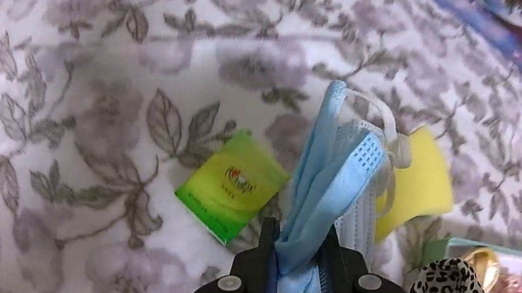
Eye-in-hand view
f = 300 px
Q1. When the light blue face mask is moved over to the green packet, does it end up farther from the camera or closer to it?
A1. Farther.

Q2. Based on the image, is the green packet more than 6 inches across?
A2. No.

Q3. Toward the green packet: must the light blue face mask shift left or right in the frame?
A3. Left.

